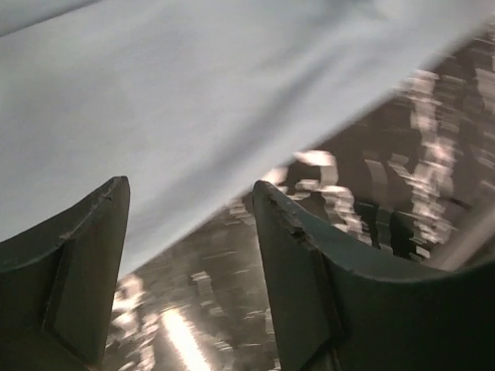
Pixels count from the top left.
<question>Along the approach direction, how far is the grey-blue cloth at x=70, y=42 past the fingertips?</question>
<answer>About 3.1 in.</answer>
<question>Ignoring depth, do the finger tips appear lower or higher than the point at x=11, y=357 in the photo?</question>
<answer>Higher.</answer>
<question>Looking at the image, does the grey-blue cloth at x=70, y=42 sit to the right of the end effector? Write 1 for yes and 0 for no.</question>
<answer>0</answer>
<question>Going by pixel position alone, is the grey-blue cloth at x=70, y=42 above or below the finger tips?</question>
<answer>Above.</answer>
